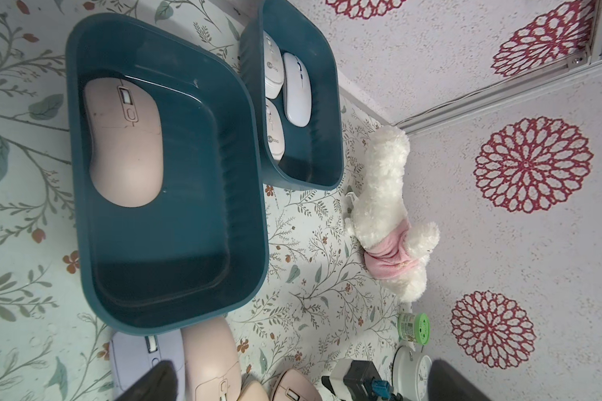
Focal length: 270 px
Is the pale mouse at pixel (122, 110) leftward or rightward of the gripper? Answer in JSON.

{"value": "left"}

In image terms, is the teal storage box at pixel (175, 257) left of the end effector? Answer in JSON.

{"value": true}

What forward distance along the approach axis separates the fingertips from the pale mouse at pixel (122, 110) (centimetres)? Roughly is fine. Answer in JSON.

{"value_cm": 19}

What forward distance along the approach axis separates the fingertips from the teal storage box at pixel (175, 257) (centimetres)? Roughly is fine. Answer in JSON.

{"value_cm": 18}

